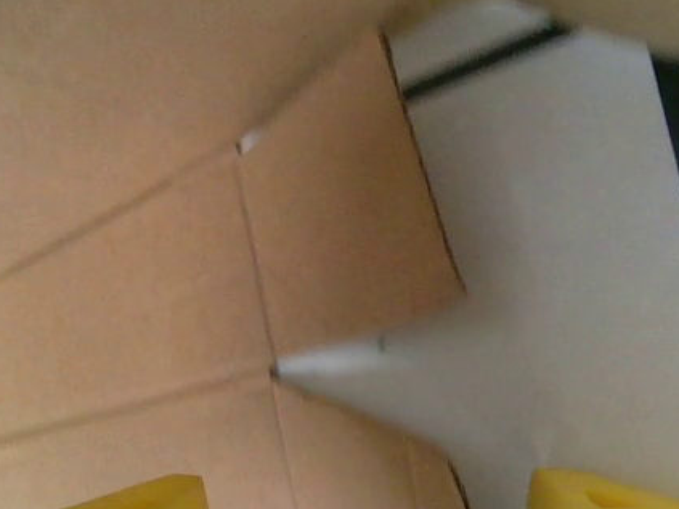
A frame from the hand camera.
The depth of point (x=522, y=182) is 10.2 centimetres.
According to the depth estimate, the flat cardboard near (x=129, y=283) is 15.9 centimetres from the camera.
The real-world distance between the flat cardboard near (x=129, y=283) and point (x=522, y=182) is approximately 10.2 centimetres.
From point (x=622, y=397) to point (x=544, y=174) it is 3.6 centimetres.
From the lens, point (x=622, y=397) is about 9.1 centimetres away.
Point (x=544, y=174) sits 10.0 centimetres from the camera.
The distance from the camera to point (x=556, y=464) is 9.6 centimetres.
